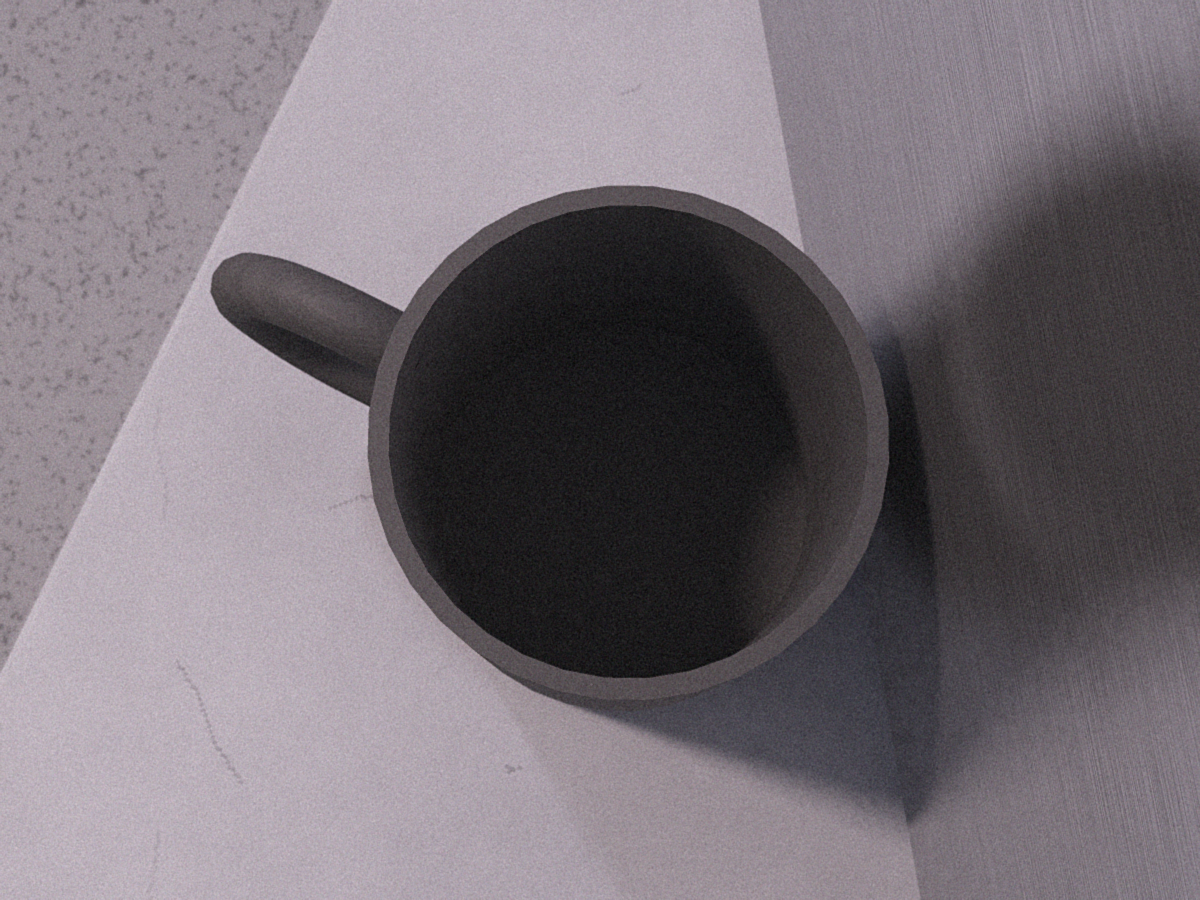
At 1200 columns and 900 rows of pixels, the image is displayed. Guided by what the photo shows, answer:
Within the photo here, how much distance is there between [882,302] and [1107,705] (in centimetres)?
10.3

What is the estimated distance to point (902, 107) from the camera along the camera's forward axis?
0.827 feet

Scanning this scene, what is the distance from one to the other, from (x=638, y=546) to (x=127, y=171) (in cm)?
71.2

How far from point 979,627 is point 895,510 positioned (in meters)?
0.052

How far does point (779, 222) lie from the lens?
0.360 m

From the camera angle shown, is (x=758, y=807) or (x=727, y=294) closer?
(x=727, y=294)

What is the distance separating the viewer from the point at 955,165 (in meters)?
0.228

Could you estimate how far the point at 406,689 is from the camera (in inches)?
13.63

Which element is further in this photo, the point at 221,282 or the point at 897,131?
the point at 221,282

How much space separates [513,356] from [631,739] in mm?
73

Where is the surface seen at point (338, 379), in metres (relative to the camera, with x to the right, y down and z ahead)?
(-0.045, -0.012, 0.329)

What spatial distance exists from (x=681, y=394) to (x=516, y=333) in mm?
36

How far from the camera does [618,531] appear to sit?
34.7cm

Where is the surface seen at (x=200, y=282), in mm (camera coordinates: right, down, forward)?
(-75, -32, 358)

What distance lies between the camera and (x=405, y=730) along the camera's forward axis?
13.58 inches

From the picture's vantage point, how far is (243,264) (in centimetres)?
28.9

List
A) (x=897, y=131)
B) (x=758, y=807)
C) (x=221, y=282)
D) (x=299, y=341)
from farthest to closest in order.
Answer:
(x=758, y=807)
(x=299, y=341)
(x=221, y=282)
(x=897, y=131)

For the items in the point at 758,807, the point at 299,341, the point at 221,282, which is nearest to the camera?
the point at 221,282

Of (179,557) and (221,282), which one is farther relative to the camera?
(179,557)

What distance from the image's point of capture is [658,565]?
13.61 inches

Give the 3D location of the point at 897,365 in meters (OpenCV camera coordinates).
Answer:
(0.045, -0.013, 0.284)

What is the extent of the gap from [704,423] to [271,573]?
3.33 inches

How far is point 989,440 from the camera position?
0.232 m
